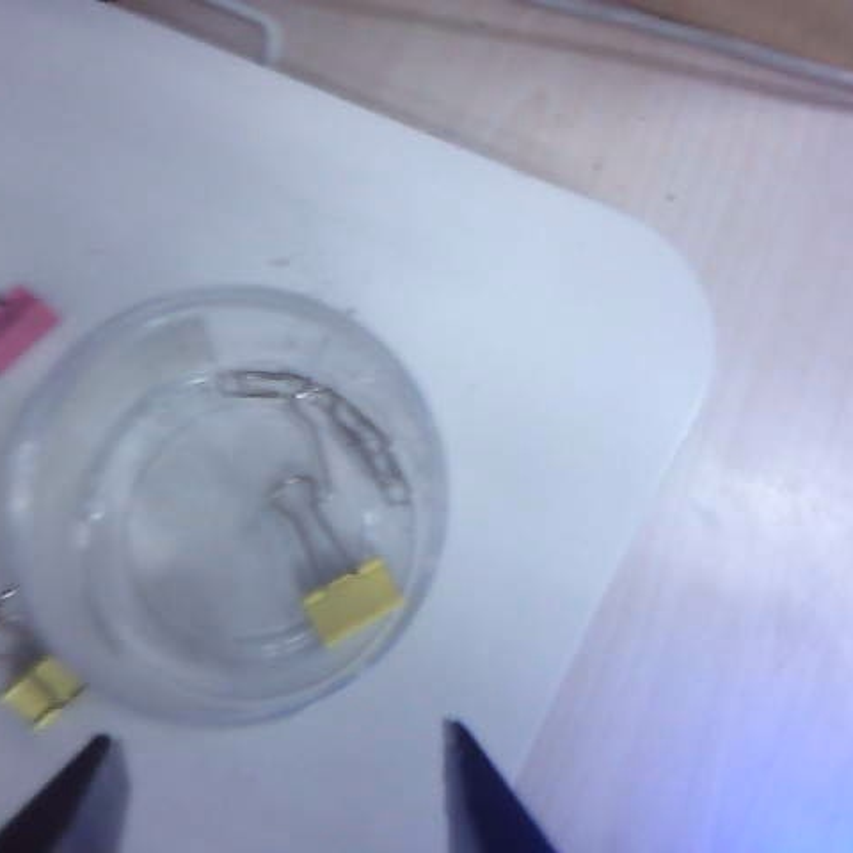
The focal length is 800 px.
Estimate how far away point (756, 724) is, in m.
0.289
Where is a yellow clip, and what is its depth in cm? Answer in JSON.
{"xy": [350, 599], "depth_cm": 23.0}
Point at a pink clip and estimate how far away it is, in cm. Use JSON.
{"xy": [2, 327], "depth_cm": 24.1}
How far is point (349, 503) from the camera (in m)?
0.241
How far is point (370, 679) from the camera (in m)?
0.230
